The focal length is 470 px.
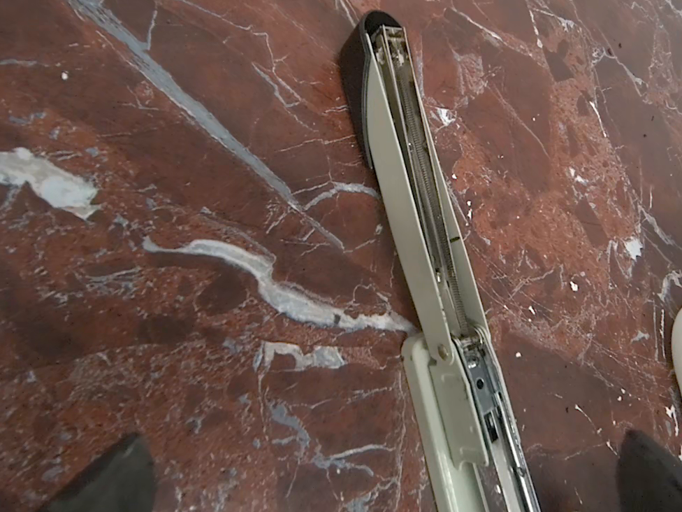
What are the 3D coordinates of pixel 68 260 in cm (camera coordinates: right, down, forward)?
(-8.5, 0.0, 15.9)

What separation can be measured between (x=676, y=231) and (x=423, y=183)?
0.268 meters

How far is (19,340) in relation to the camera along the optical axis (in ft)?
0.496

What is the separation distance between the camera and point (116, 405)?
0.525 feet

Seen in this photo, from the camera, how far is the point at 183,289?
17.4 centimetres

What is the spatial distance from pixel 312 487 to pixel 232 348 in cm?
5.5

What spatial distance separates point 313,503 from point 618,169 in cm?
29.1

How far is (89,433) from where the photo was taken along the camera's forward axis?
156 millimetres

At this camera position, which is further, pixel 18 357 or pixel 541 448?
pixel 541 448

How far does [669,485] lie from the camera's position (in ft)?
0.253

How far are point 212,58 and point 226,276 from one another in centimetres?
8.4

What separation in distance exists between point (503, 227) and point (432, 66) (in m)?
0.093

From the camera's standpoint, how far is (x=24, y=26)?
16.3 centimetres

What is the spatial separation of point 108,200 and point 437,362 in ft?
0.449

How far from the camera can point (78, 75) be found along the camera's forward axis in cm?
16.8

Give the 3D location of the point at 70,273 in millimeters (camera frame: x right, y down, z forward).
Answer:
(-84, 4, 159)

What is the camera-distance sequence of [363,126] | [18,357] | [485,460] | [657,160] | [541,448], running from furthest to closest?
1. [657,160]
2. [541,448]
3. [363,126]
4. [485,460]
5. [18,357]

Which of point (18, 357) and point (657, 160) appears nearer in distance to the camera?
point (18, 357)

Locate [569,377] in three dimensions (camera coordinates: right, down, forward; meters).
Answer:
(0.127, 0.061, 0.259)

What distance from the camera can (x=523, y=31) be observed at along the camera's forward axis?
11.78 inches

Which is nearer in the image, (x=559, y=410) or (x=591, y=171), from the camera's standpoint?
(x=559, y=410)

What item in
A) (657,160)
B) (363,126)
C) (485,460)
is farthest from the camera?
(657,160)

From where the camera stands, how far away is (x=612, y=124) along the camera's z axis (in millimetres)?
332
